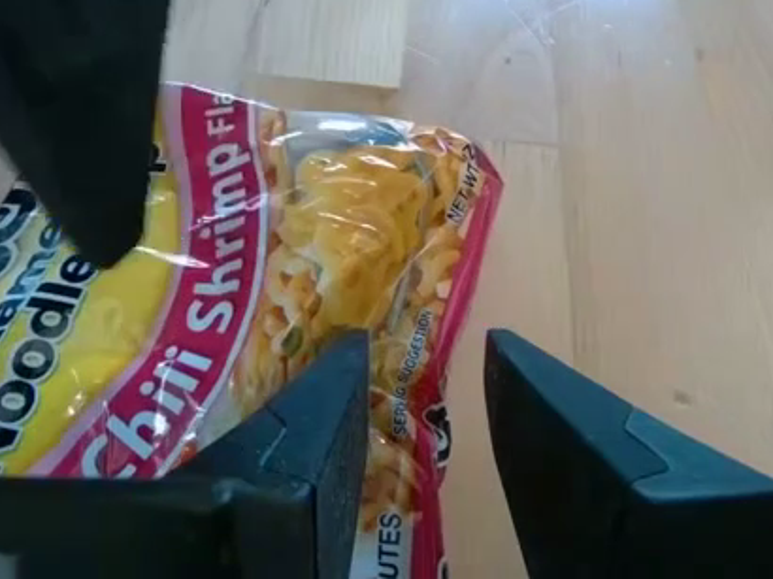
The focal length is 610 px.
which direction should the robot hand go, and how much, to face the yellow-and-pink chili shrimp noodle packet at column 213, row 308 straight on
(A) left by 3.6 cm, up by 1.0 cm
(B) right by 3.6 cm, up by 1.0 cm
Answer: A
I want to know how far the yellow-and-pink chili shrimp noodle packet at column 213, row 308 is from the camera.
(A) 19.6 cm
(B) 5.6 cm
(C) 10.5 cm
Answer: C
